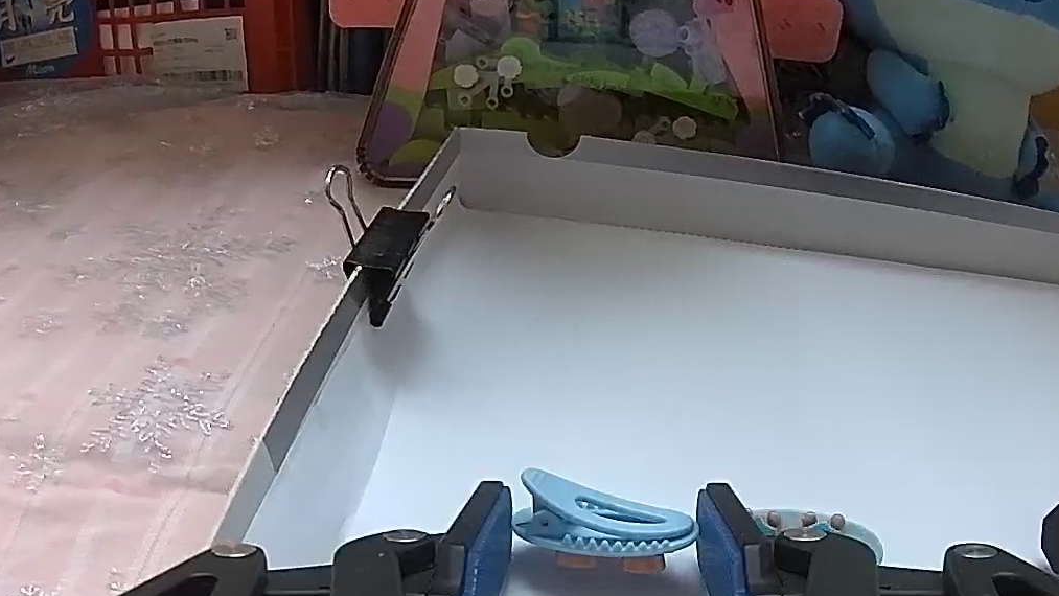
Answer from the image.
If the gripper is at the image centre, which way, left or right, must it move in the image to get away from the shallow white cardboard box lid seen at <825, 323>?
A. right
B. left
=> B
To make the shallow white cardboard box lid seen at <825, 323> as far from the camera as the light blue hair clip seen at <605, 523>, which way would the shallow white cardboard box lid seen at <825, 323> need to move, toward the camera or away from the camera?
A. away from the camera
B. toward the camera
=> B
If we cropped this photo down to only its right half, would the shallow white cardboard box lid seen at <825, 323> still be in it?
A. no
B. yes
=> B
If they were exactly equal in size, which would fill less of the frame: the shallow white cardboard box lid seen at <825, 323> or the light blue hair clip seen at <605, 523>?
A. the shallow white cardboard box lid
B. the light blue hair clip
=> A
